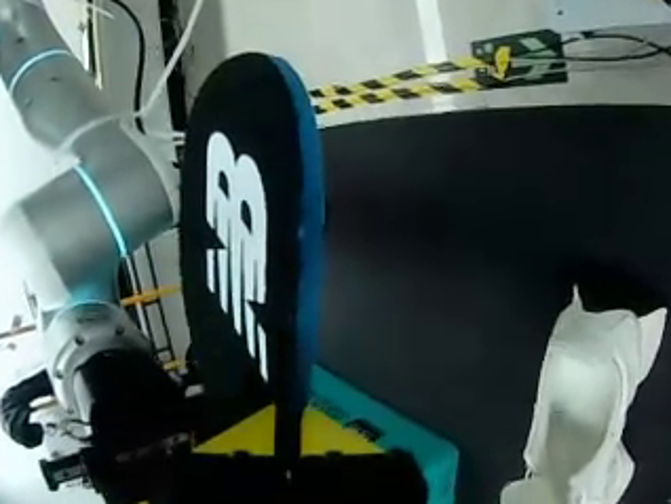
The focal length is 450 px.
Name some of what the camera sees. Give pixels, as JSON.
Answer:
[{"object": "insole", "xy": [243, 228]}]

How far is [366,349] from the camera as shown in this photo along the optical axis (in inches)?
26.11

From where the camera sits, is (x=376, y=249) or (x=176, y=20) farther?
(x=176, y=20)

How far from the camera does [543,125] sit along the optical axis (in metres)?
0.36

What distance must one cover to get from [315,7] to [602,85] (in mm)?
1247

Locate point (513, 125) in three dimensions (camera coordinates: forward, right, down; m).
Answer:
(0.383, 0.170, -0.117)

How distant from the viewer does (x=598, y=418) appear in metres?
0.29

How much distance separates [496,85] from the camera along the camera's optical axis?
115.9cm

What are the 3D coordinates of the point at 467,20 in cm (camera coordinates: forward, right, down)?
(116.2, 41.1, -68.5)

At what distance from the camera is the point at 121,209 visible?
13.14 inches

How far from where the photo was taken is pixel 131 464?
0.717ft

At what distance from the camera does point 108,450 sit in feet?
0.71

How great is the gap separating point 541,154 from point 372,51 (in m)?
1.32

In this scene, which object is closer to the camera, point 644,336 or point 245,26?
point 644,336

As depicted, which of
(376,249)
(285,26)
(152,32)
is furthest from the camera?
(152,32)

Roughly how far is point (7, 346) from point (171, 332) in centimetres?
136.5

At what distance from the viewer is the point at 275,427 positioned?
0.10 m

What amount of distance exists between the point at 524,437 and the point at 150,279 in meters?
3.00
